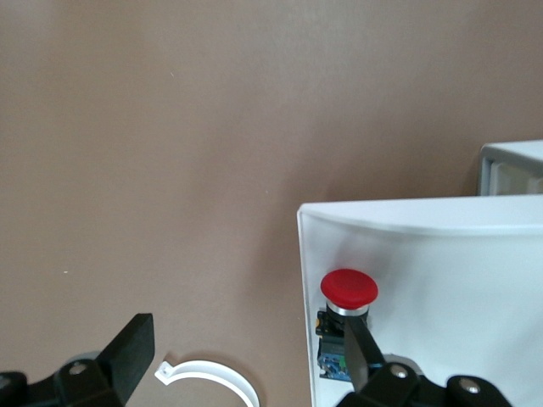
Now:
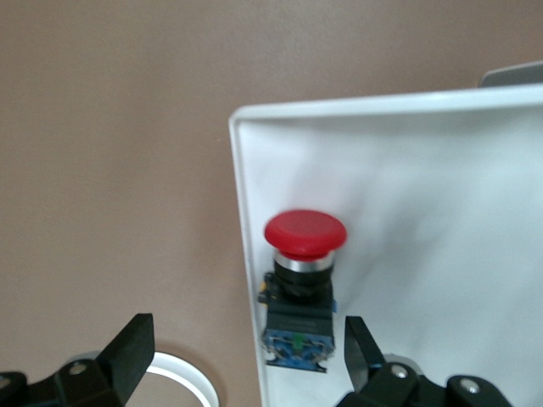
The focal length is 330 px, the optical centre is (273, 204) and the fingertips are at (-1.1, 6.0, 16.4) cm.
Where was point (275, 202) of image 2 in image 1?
[327, 263]
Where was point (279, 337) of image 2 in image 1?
[329, 358]
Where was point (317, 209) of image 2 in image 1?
[355, 268]
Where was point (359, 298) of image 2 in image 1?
[384, 330]
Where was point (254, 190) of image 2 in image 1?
[312, 256]
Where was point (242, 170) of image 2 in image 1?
[305, 242]
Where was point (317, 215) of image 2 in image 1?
[357, 275]
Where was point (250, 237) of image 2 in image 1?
[308, 287]
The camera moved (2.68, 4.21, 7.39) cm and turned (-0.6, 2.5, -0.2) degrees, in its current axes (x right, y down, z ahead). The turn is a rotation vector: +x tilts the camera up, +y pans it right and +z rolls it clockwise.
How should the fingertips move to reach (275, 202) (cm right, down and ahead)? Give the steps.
In image 1: (327, 263)
Lens distortion: small
With the camera's turn undone = (327, 263) rotated by (0.6, -2.5, 0.2) degrees = (312, 259)
Parallax in y = 259 − 202 = 57 px
Pixels from centre = 259 − 204 = 55 px
Depth = (focal length × move down − pixels from centre × move ahead) / parallax = (330 × 4.21 − 55 × 7.39) / 57 = (1389.3 − 406.45) / 57 = 982.85 / 57 = 17.2 cm
Right of the camera = (x − centre x) × depth / focal length = (275 − 273) × 17.2 / 330 = 0.1 cm
Down from the camera = (y − centre y) × depth / focal length = (202 − 204) × 17.2 / 330 = -0.1 cm
Offset = (right, down, depth) − fingertips = (0.1, -0.1, 17.2) − (-1.1, 6.0, 16.4) = (1.2, -6.1, 0.8) cm
Between the fingers? no
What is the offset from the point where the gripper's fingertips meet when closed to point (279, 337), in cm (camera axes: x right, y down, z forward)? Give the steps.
In image 1: (329, 358)
Lens distortion: small
With the camera's turn undone = (329, 358) rotated by (0.6, -2.5, 0.2) degrees = (314, 353)
Parallax in x = 314 − 279 = 35 px
Pixels from centre = 314 − 273 = 41 px
Depth = (focal length × move right − pixels from centre × move ahead) / parallax = (330 × 2.68 − 41 × 7.39) / 35 = (884.4 − 302.99) / 35 = 581.41 / 35 = 16.6 cm
Right of the camera = (x − centre x) × depth / focal length = (279 − 273) × 16.6 / 330 = 0.3 cm
Down from the camera = (y − centre y) × depth / focal length = (337 − 204) × 16.6 / 330 = 6.7 cm
Offset = (right, down, depth) − fingertips = (0.3, 6.7, 16.6) − (-1.1, 6.0, 16.4) = (1.4, 0.7, 0.2) cm
Between the fingers? yes
